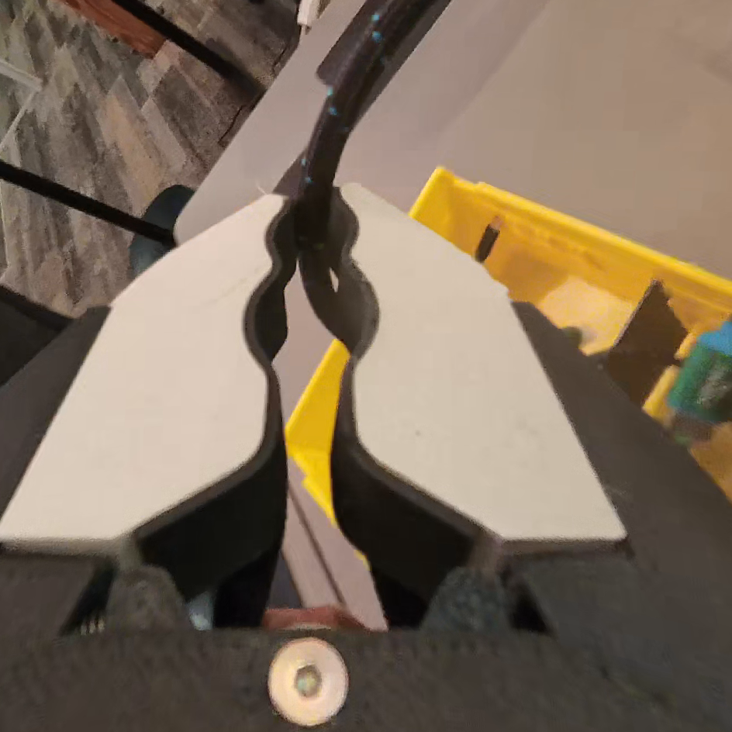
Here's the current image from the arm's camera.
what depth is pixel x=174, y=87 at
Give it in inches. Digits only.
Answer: 93.4
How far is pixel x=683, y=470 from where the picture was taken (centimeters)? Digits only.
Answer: 7.6
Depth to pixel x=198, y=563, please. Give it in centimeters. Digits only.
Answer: 7.3
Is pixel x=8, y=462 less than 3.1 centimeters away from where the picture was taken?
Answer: No
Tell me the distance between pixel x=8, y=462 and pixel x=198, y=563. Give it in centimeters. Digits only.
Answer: 2.4
